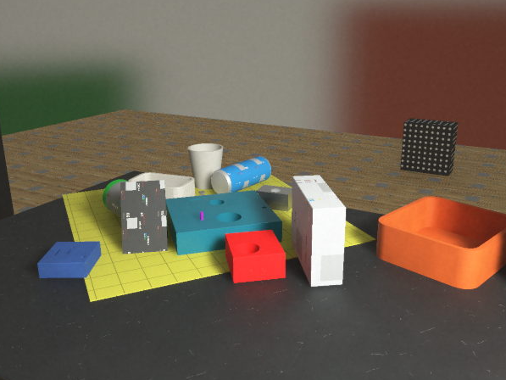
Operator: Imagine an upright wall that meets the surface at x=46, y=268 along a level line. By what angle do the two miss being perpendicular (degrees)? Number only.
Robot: 90
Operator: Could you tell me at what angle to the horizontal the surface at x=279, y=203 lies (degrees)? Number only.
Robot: 90
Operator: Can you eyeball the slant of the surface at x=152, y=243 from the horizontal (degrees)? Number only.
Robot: 61
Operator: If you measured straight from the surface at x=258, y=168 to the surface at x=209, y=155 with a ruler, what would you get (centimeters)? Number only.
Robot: 10
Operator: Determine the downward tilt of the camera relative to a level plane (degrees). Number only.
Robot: 19
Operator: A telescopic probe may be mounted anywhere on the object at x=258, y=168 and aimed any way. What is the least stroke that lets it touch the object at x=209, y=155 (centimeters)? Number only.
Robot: 1
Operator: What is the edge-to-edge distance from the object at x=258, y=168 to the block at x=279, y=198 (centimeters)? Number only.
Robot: 6
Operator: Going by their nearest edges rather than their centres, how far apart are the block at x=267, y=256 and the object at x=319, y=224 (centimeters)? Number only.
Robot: 3
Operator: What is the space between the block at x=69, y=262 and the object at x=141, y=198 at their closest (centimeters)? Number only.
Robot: 3
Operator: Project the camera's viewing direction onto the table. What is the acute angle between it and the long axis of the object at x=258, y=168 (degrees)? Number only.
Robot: 39
